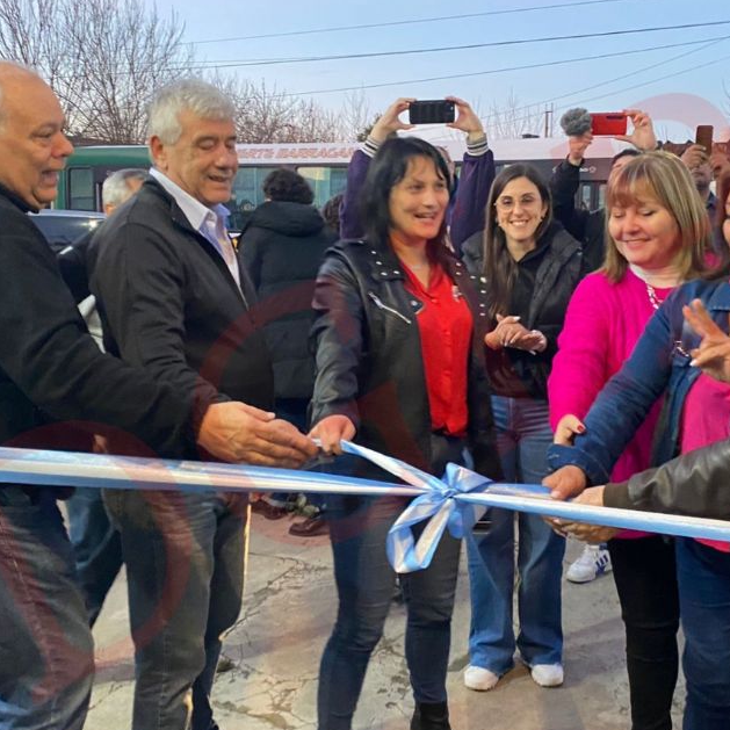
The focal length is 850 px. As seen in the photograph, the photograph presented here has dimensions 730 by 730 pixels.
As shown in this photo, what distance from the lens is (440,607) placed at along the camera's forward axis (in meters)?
2.57

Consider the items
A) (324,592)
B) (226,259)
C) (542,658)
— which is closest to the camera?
(226,259)

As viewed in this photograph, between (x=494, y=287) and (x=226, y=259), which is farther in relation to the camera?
(x=494, y=287)

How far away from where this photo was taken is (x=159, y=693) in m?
2.25

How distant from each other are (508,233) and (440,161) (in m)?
0.79

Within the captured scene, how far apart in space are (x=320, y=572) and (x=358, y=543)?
191cm

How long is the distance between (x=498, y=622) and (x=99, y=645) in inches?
63.9

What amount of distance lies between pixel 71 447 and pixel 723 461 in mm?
1540

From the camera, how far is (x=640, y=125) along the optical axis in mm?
4053

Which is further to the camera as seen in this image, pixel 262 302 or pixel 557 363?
pixel 262 302

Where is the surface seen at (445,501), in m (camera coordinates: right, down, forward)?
(0.20, 0.34, 2.11)

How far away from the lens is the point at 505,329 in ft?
9.23

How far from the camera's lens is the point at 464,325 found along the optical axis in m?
2.58

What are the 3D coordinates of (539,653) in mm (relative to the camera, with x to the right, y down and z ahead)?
(661, 1095, 3206)

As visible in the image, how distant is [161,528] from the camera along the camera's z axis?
217 centimetres

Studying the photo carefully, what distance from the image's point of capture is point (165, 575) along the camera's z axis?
218 centimetres

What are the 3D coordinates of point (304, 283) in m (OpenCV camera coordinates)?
(-0.32, -0.43, 4.50)

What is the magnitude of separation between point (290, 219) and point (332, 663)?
2640mm

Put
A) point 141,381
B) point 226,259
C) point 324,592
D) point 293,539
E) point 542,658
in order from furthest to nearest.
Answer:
point 293,539, point 324,592, point 542,658, point 226,259, point 141,381

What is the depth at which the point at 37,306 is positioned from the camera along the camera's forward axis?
1.82m

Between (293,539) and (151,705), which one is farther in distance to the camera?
(293,539)

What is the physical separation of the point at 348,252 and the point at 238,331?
17.2 inches

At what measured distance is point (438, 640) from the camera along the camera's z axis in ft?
8.56
